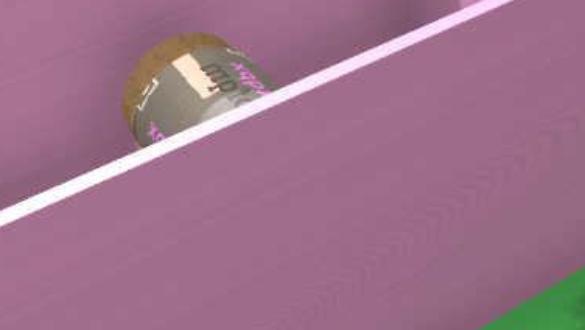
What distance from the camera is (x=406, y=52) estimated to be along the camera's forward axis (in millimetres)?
287

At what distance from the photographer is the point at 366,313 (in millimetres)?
361

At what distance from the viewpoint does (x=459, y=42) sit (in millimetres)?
298

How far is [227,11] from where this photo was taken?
1.656ft

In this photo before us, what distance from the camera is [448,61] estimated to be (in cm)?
30.0

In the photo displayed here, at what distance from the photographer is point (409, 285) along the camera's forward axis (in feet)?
1.201

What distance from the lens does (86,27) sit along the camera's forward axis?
1.530 ft
